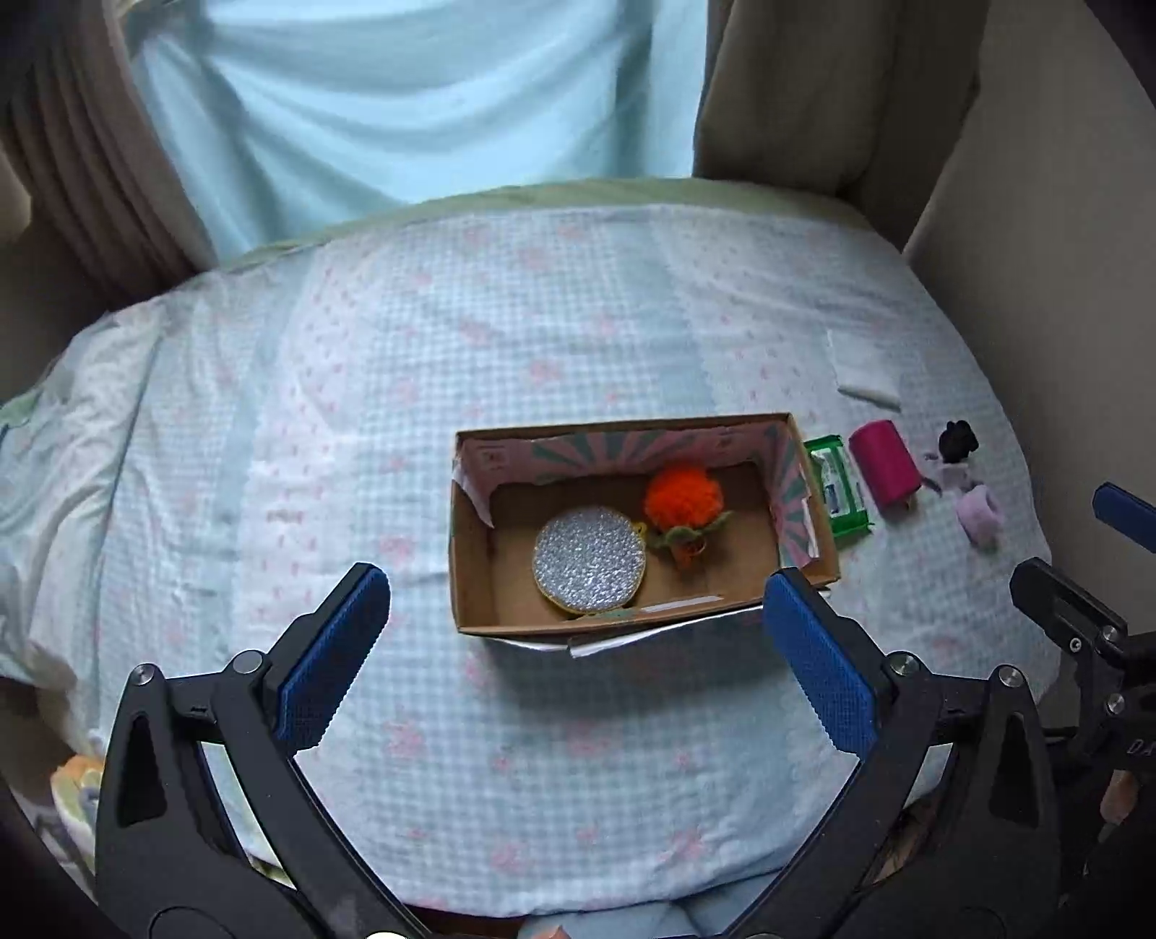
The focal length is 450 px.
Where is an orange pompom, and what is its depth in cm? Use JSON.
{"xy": [680, 497], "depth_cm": 39.9}
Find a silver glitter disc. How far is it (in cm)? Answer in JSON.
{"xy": [587, 552], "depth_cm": 41.3}
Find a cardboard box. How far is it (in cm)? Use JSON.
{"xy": [515, 477], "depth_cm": 44.7}
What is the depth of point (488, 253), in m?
0.631
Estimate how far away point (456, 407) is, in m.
0.511
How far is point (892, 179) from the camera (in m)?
0.668
